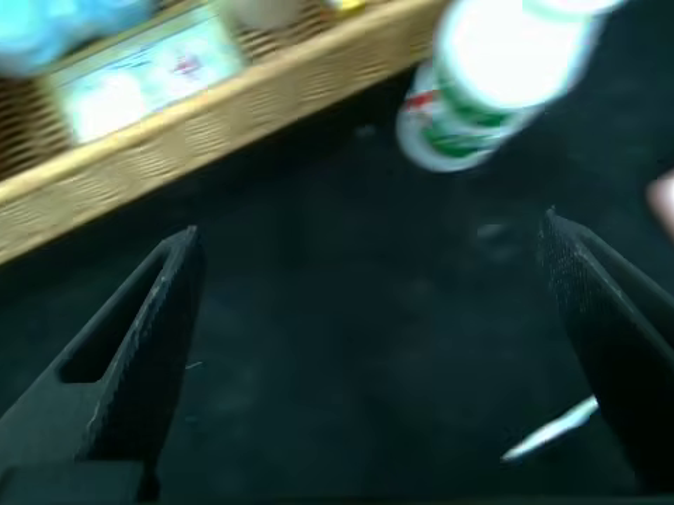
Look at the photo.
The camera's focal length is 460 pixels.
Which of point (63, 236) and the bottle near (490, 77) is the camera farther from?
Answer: It would be point (63, 236).
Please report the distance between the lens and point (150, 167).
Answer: Around 22.3 centimetres.
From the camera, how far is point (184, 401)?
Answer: It's 23.6 centimetres away.
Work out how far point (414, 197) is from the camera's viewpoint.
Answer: I'd estimate 25.6 centimetres.
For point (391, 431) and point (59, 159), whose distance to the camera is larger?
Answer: It would be point (391, 431).
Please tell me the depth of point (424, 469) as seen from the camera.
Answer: I'd estimate 23.9 centimetres.
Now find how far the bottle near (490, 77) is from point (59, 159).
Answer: I'd say 17.2 centimetres.
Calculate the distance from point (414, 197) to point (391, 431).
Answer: Best guess: 12.8 centimetres.
